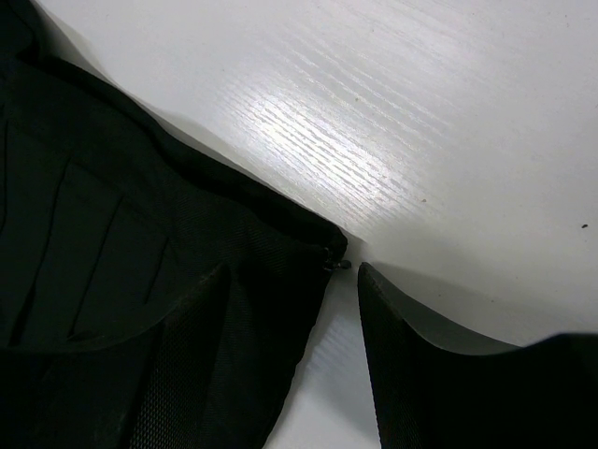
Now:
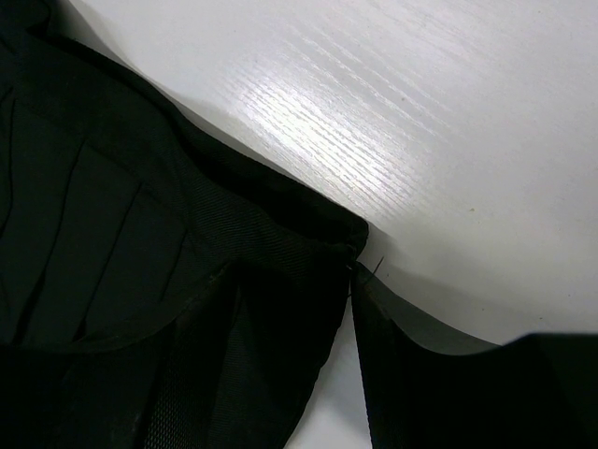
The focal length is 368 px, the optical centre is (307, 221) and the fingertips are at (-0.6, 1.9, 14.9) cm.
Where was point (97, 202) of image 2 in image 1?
[84, 214]
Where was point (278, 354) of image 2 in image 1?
[255, 351]
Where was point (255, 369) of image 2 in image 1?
[234, 366]
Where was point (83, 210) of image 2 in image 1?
[71, 221]
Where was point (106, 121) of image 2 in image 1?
[89, 135]
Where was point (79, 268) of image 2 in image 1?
[68, 277]
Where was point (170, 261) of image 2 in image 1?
[154, 267]
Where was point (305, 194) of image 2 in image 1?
[283, 202]
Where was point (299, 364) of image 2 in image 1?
[275, 360]
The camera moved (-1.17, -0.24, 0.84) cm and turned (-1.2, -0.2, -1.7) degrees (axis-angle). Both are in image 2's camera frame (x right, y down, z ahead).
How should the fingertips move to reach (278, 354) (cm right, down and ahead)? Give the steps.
Match in image 1: (255, 351)
Lens distortion: small
With the camera's turn undone = (255, 351) rotated by (1.2, 0.2, 1.7) degrees = (253, 341)
Disparity in x = 253 - 278 = -25 px
Pixels from centre = 253 - 307 = -54 px
Depth = (focal length · move right - pixels from centre · move ahead) / disparity = (368 · (-1.17) - (-54) · 0.84) / (-25) = (-430.56 - (-45.36)) / (-25) = -385.2 / (-25) = 15.4 cm
Right of the camera = (x - centre x) · depth / focal length = (278 - 307) · 15.4 / 368 = -1.2 cm
Down from the camera = (y - centre y) · depth / focal length = (354 - 221) · 15.4 / 368 = 5.6 cm
Offset = (right, down, depth) - fingertips = (-1.2, 5.6, 15.4) - (-0.6, 1.9, 14.9) = (-0.6, 3.7, 0.5) cm
Would the fingertips close on that exact spot? no
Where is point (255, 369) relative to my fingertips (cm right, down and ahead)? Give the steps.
Match in image 1: (234, 366)
Lens distortion: small
With the camera's turn undone = (234, 366) rotated by (1.2, 0.2, 1.7) degrees = (232, 355)
Disparity in x = 232 - 255 = -23 px
Pixels from centre = 232 - 307 = -75 px
Depth = (focal length · move right - pixels from centre · move ahead) / disparity = (368 · (-1.17) - (-75) · 0.84) / (-23) = (-430.56 - (-63)) / (-23) = -367.56 / (-23) = 16.0 cm
Right of the camera = (x - centre x) · depth / focal length = (255 - 307) · 16.0 / 368 = -2.3 cm
Down from the camera = (y - centre y) · depth / focal length = (369 - 221) · 16.0 / 368 = 6.4 cm
Offset = (right, down, depth) - fingertips = (-2.3, 6.4, 16.0) - (-0.6, 1.9, 14.9) = (-1.7, 4.5, 1.1) cm
Would the fingertips close on that exact spot? no
